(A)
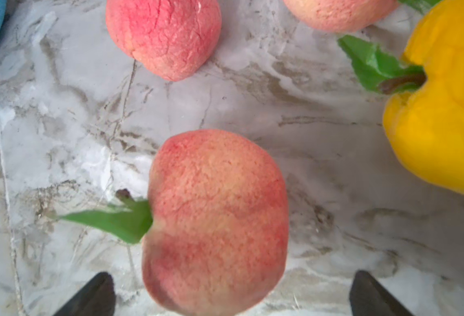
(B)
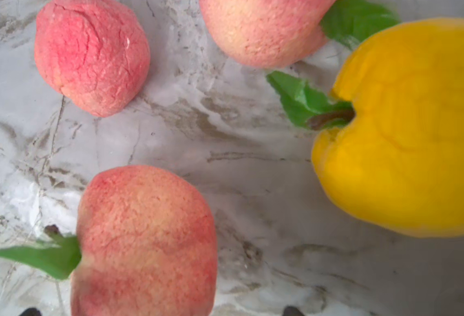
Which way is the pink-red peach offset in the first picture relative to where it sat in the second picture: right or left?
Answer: Right
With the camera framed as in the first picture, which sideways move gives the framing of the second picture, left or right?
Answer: Right
